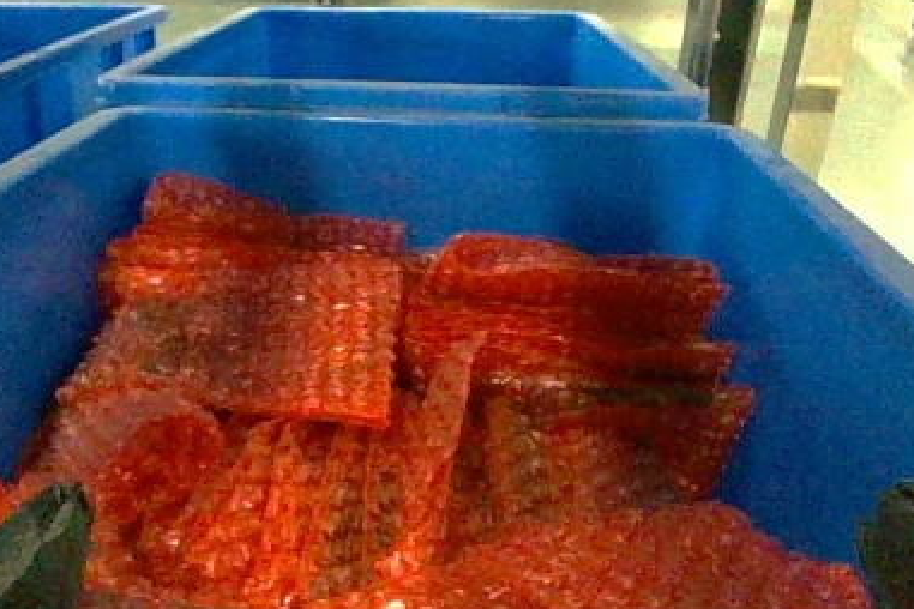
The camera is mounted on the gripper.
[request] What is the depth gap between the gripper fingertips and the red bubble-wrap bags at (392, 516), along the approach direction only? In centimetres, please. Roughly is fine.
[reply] 18
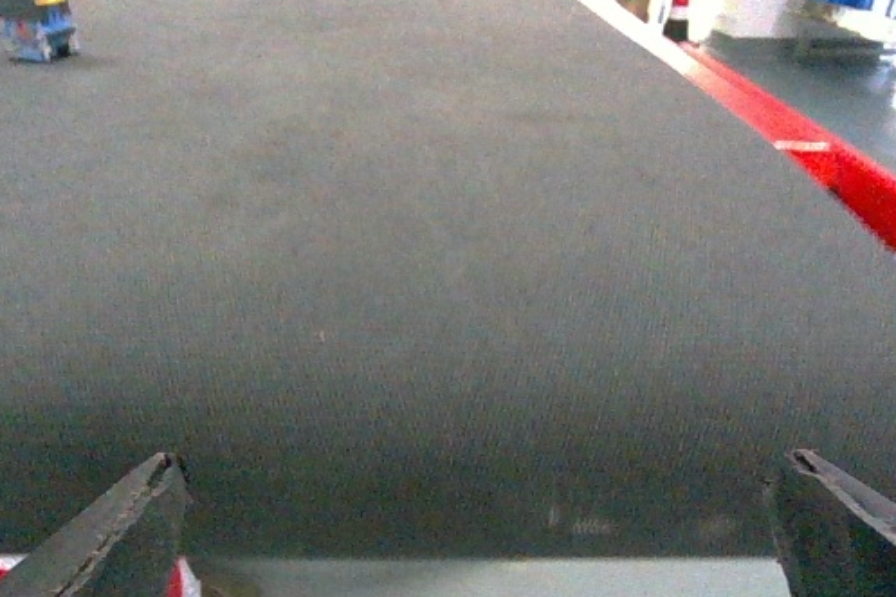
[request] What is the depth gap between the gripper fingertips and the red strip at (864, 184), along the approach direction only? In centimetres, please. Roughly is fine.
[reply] 23
